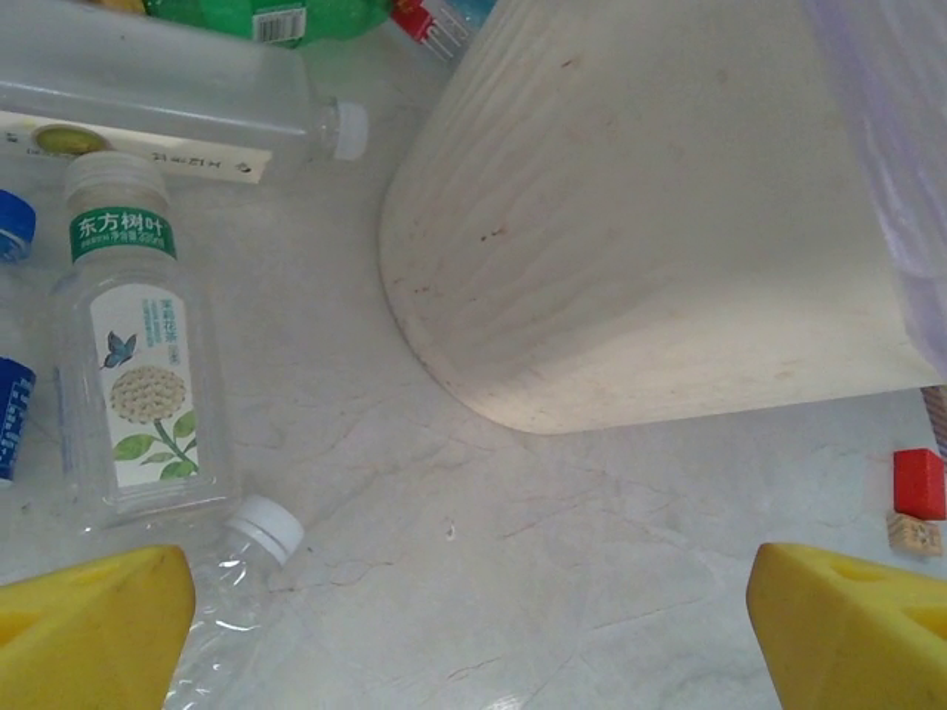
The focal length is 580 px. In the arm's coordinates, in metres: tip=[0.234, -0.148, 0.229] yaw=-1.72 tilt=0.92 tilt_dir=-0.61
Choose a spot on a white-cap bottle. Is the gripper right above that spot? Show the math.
White-cap bottle: pixel (244, 568)
Going straight down, the gripper lands at: (248, 570)
Offset right in the image ≈ -0.002 m
Offset up in the image ≈ 0.001 m
Image right, in the arm's axes = (cos(yaw), sin(yaw)) = (cos(-1.72), sin(-1.72)) = (-0.149, -0.989)
Image up, in the arm's axes = (-sin(yaw), cos(yaw)) = (0.989, -0.149)
Move = offset right * image right + offset up * image up = -0.002 * (-0.149, -0.989) + 0.001 * (0.989, -0.149) = (0.001, 0.002) m
Goal = tip + move = (0.234, -0.148) + (0.001, 0.002) = (0.235, -0.146) m
Distance to move = sqrt(0.001^2 + 0.002^2) = 0.002 m
Lined up (within 0.02 m)? 0.002 < 0.02, so yes
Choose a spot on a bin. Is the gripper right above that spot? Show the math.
Bin: pixel (651, 222)
Going straight down, the gripper lands at: (248, 570)
Offset right in the image ≈ 0.072 m
Offset up in the image ≈ 0.096 m
Image right, in the arm's axes = (cos(yaw), sin(yaw)) = (cos(-1.72), sin(-1.72)) = (-0.149, -0.989)
Image up, in the arm's axes = (-sin(yaw), cos(yaw)) = (0.989, -0.149)
Move = offset right * image right + offset up * image up = 0.072 * (-0.149, -0.989) + 0.096 * (0.989, -0.149) = (0.084, -0.086) m
Goal = tip + move = (0.234, -0.148) + (0.084, -0.086) = (0.318, -0.234) m
Distance to move = sqrt(0.084^2 + (-0.086)^2) = 0.120 m
Lined up (within 0.02 m)? 0.120 >= 0.02, so no
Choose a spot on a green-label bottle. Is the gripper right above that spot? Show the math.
Green-label bottle: pixel (135, 372)
Going straight down, the gripper lands at: (248, 570)
Offset right in the image ≈ -0.054 m
Offset up in the image ≈ 0.069 m
Image right, in the arm's axes = (cos(yaw), sin(yaw)) = (cos(-1.72), sin(-1.72)) = (-0.149, -0.989)
Image up, in the arm's axes = (-sin(yaw), cos(yaw)) = (0.989, -0.149)
Move = offset right * image right + offset up * image up = -0.054 * (-0.149, -0.989) + 0.069 * (0.989, -0.149) = (0.076, 0.043) m
Goal = tip + move = (0.234, -0.148) + (0.076, 0.043) = (0.310, -0.105) m
Distance to move = sqrt(0.076^2 + 0.043^2) = 0.087 m
Lined up (within 0.02 m)? 0.087 >= 0.02, so no
